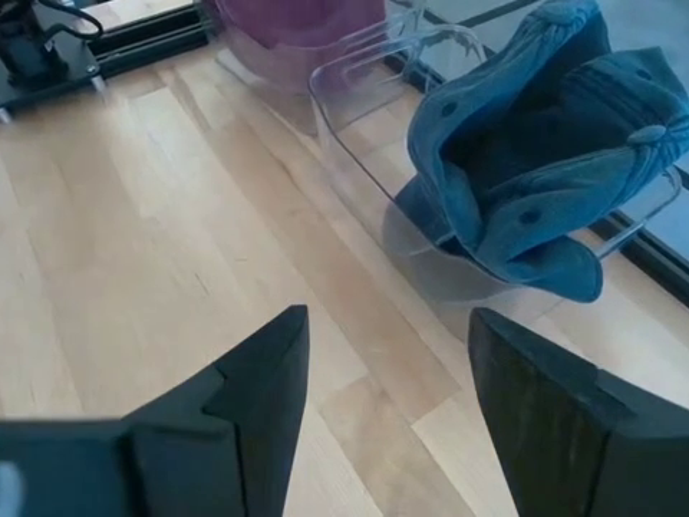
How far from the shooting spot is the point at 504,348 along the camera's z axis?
87 mm

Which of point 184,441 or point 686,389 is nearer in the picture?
point 184,441

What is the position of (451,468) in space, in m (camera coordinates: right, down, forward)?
(0.071, 0.139, 0.308)

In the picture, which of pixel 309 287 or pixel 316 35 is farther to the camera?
pixel 316 35

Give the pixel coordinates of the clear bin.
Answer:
(365, 158)

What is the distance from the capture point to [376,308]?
14.92 inches

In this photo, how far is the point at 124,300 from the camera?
1.274 ft

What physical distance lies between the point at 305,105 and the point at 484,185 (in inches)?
12.05

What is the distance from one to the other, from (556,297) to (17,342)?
0.432 m

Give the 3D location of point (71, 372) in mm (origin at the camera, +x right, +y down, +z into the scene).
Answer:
(-206, 86, 353)

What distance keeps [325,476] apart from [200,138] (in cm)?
36.5

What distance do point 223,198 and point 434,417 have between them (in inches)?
10.90

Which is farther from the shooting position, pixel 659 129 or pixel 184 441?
pixel 659 129

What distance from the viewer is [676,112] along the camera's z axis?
0.234 meters

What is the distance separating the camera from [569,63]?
285 millimetres

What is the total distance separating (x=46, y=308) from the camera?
0.386 meters

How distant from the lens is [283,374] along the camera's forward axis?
7.8cm

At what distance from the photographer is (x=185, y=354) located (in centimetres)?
35.9
